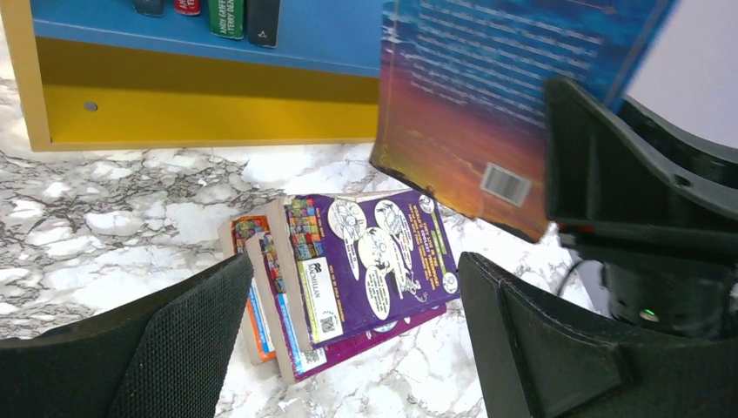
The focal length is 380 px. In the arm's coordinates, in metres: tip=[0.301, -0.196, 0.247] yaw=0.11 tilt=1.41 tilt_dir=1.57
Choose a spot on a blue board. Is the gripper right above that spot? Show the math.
Blue board: pixel (329, 28)
Spot straight below the gripper: (210, 346)
Error right in the image: about 0.020 m
Error up in the image: about 0.258 m
Image right, in the arm's axes = (cos(yaw), sin(yaw)) = (cos(0.11), sin(0.11)) = (0.994, 0.110)
Image up, in the arm's axes = (-sin(yaw), cos(yaw)) = (-0.110, 0.994)
Move = error right * image right + error up * image up = 0.020 * (0.994, 0.110) + 0.258 * (-0.110, 0.994) = (-0.009, 0.259) m
Goal = tip + move = (0.301, -0.196) + (-0.009, 0.259) = (0.292, 0.063) m
Distance to move = sqrt((-0.009)^2 + 0.259^2) = 0.259 m
Lined up (within 0.02 m)? 0.259 >= 0.02, so no
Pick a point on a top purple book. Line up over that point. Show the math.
Top purple book: pixel (375, 261)
Spot straight below the gripper: (210, 346)
Error right in the image: about 0.120 m
Error up in the image: about 0.078 m
Image right, in the arm's axes = (cos(yaw), sin(yaw)) = (cos(0.11), sin(0.11)) = (0.994, 0.110)
Image up, in the arm's axes = (-sin(yaw), cos(yaw)) = (-0.110, 0.994)
Move = error right * image right + error up * image up = 0.120 * (0.994, 0.110) + 0.078 * (-0.110, 0.994) = (0.111, 0.091) m
Goal = tip + move = (0.301, -0.196) + (0.111, 0.091) = (0.412, -0.105) m
Distance to move = sqrt(0.111^2 + 0.091^2) = 0.144 m
Lined up already (within 0.02 m)? 0.144 >= 0.02, so no
